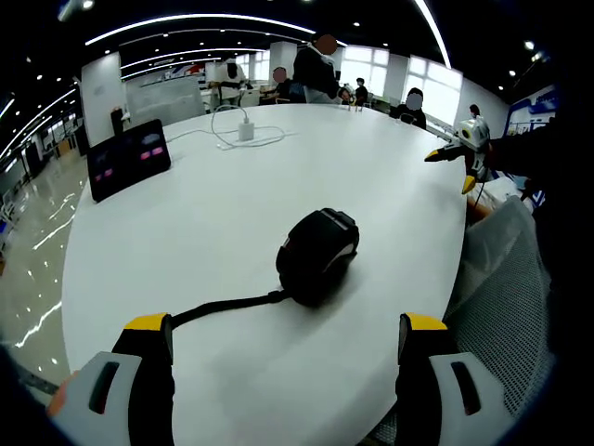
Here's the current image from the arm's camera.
(1) So how far away from us is point (348, 178) in this picture? I need it in cm.
Solution: 41.7
(2) checking depth order, point (166, 150) or point (191, 138) nearer the camera?
Solution: point (166, 150)
(3) Determine the distance from point (392, 367) to point (212, 245). I need it in cm.
Solution: 26.6
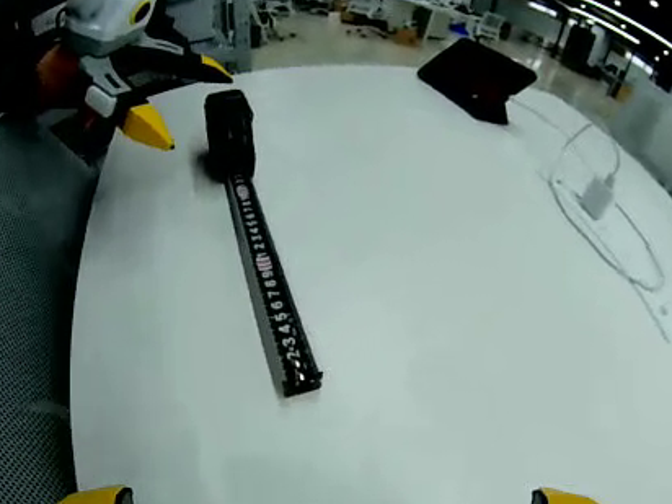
(4) So how far away from us is point (204, 297) in this picture? I need it in cm.
Solution: 24.3
(5) checking depth order, point (281, 253) or point (227, 351) nearer the camera?
Solution: point (227, 351)
(6) Determine the distance from point (281, 253) to point (227, 351). I need it in cm.
Solution: 9.2
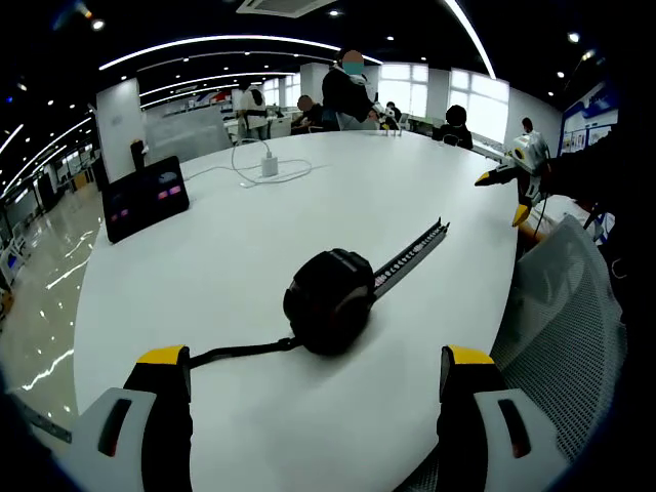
(7) So how far away from us is point (164, 104) in this picture? I need it in cm.
Solution: 393.1
(8) checking depth order, point (412, 124) or point (490, 183) nearer the camera?
Solution: point (490, 183)
(9) Determine the distance from point (490, 183) to point (412, 124). I need it in cm.
Solution: 528.0
